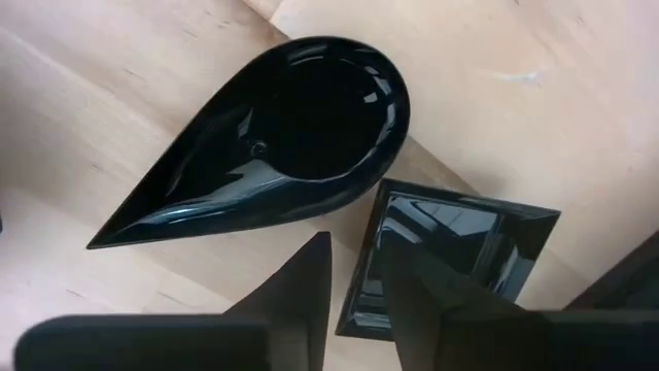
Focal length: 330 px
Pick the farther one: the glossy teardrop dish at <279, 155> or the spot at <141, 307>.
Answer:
The spot at <141, 307>
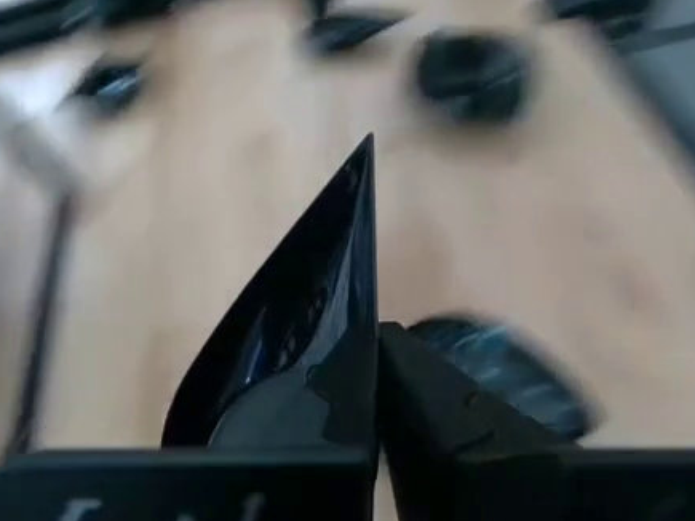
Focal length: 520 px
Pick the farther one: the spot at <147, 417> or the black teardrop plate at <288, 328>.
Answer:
The spot at <147, 417>
